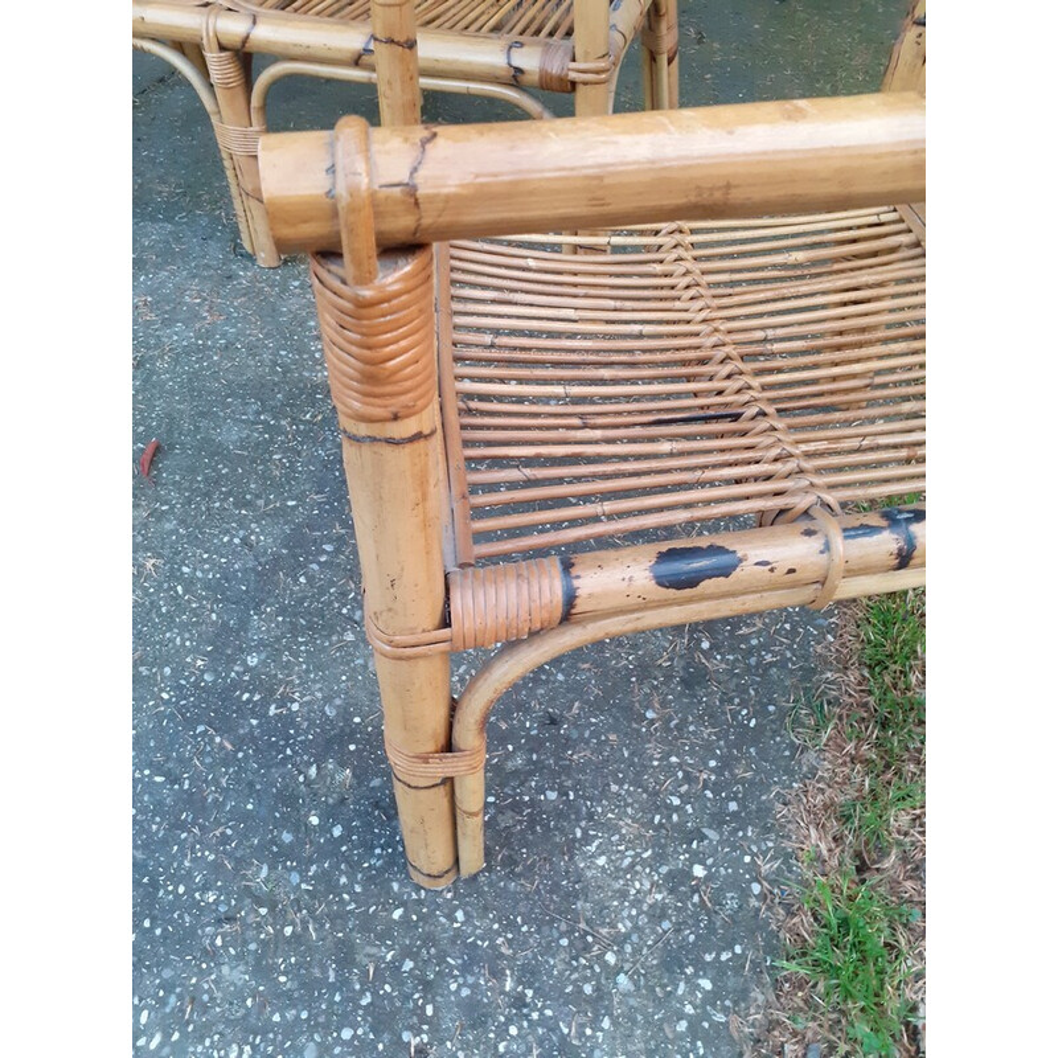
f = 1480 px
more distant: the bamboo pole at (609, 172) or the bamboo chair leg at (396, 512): The bamboo chair leg.
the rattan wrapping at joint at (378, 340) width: 6.4 centimeters.
